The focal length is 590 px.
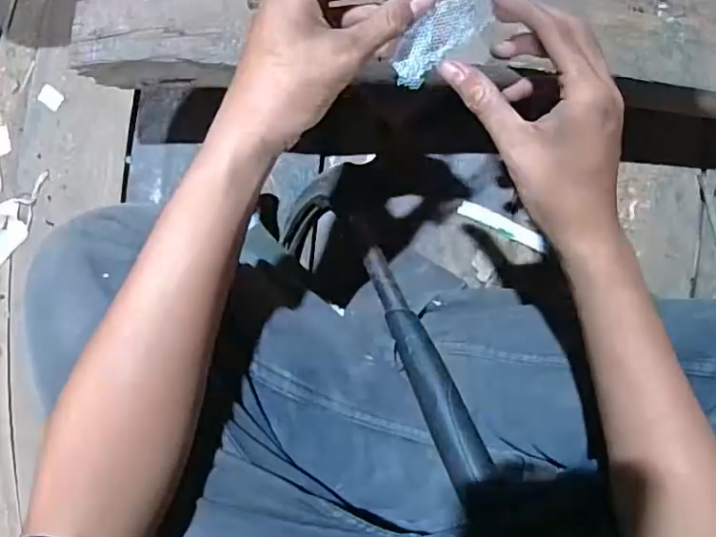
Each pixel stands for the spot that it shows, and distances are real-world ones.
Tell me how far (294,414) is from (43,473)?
0.541 ft

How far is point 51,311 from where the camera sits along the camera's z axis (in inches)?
12.37

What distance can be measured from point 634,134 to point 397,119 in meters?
0.227

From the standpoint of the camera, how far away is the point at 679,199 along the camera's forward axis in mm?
513

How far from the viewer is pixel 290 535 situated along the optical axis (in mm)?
326

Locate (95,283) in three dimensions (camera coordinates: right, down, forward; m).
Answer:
(-0.150, 0.006, 0.310)

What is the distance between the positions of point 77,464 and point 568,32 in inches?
13.20

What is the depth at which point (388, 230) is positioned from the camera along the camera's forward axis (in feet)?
1.731

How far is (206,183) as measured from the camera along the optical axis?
10.77 inches

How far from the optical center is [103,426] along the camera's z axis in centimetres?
25.0

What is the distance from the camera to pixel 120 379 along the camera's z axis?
0.830ft

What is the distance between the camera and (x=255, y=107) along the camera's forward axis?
0.275 metres

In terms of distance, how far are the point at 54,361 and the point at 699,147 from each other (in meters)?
0.588

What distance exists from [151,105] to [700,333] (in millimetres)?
521

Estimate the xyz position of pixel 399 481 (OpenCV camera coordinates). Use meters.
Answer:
(0.031, 0.155, 0.404)

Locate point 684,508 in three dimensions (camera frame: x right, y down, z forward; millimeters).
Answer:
(178, 125, 260)

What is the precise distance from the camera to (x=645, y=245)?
20.44 inches
